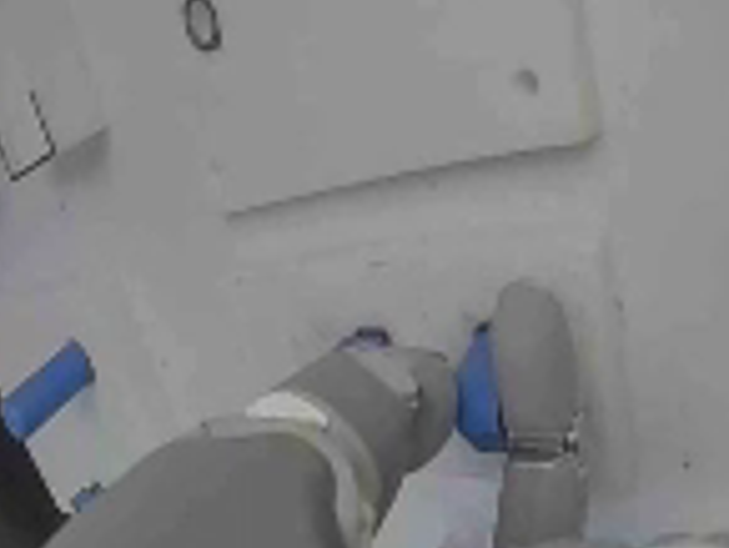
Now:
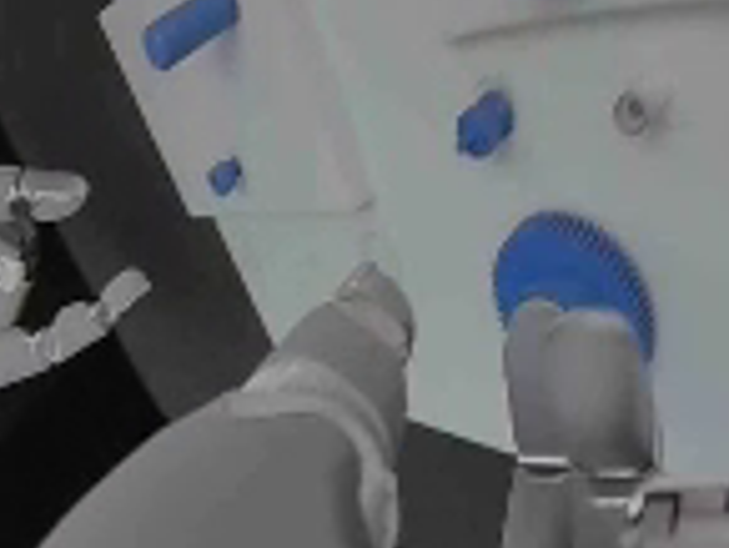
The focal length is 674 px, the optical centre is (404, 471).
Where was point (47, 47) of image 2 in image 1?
out of view
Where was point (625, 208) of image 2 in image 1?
out of view
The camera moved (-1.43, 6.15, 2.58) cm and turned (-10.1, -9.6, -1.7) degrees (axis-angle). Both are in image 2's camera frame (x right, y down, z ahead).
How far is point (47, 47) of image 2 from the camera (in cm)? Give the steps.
Match in image 1: out of view, so can't triangulate
Depth ≈ 39.5 cm
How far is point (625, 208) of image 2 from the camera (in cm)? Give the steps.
Match in image 1: out of view, so can't triangulate
Depth ≈ 18.8 cm
